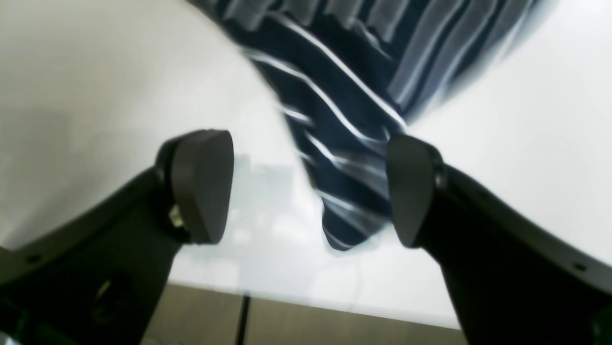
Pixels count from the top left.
The t-shirt at (344, 119) has a depth from the camera of 21.4 cm.
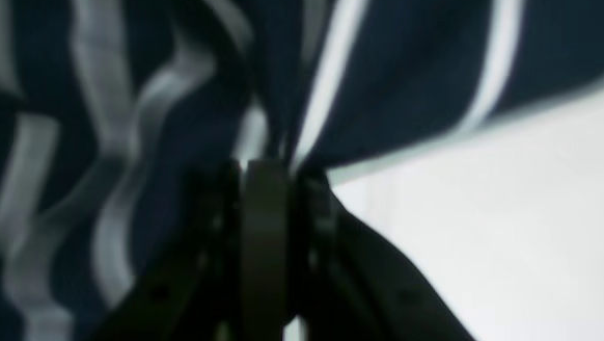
Pixel (589, 264) has a depth from the camera of 16.7 cm.
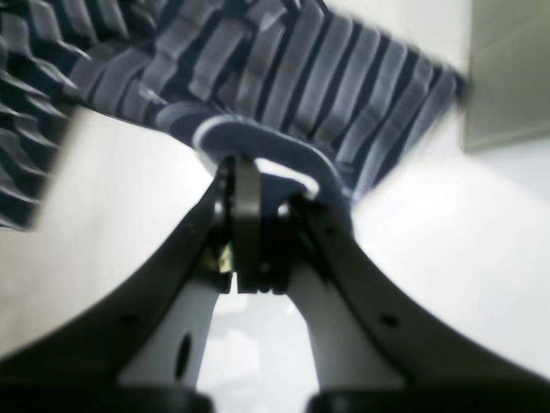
The grey panel at (538, 68) has a depth from the camera of 24.4 cm.
